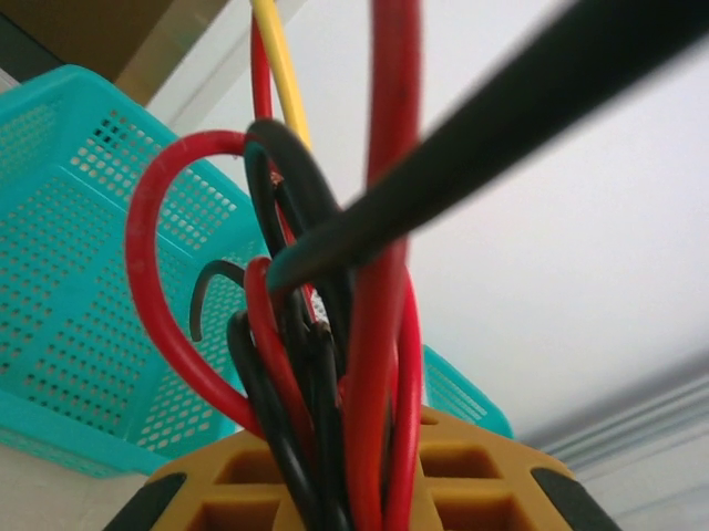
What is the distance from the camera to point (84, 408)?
341 millimetres

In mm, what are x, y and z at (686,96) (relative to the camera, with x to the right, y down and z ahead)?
(446, -220, 566)

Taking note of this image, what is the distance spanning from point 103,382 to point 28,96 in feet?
0.801

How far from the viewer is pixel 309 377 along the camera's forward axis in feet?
0.211

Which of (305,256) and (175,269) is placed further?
(175,269)

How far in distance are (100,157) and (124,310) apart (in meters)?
0.178

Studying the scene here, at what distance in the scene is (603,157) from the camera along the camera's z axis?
610mm

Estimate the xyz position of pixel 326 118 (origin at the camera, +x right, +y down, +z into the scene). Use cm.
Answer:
(-3.3, -19.8, 59.2)

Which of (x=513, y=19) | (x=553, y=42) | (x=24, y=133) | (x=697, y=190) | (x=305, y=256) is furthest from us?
(x=697, y=190)

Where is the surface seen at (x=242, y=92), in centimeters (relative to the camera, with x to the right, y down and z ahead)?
(-14.5, -23.0, 57.9)

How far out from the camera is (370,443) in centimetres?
5.1

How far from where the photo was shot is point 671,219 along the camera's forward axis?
2.164 feet

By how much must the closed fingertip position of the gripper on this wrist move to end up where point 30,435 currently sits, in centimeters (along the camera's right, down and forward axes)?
(-16.3, 5.4, 12.4)

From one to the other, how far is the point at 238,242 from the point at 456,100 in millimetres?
342

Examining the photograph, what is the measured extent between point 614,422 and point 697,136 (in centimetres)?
55.0

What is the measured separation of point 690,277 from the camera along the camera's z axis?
71.5cm

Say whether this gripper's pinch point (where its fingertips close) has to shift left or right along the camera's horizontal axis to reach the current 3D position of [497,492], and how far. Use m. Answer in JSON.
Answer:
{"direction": "right", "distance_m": 0.019}

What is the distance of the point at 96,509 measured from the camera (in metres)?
0.310

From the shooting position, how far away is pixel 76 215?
1.457 feet

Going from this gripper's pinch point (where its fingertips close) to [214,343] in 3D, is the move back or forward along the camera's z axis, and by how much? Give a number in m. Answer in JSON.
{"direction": "forward", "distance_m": 0.307}

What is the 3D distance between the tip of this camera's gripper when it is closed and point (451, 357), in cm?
76.9

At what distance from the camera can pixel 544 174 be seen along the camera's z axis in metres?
0.625

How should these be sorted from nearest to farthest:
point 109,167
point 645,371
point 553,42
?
point 553,42, point 109,167, point 645,371

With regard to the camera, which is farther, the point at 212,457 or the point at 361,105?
the point at 361,105

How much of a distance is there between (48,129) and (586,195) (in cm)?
68.5

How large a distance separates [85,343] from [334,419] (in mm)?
388

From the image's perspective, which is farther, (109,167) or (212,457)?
(109,167)
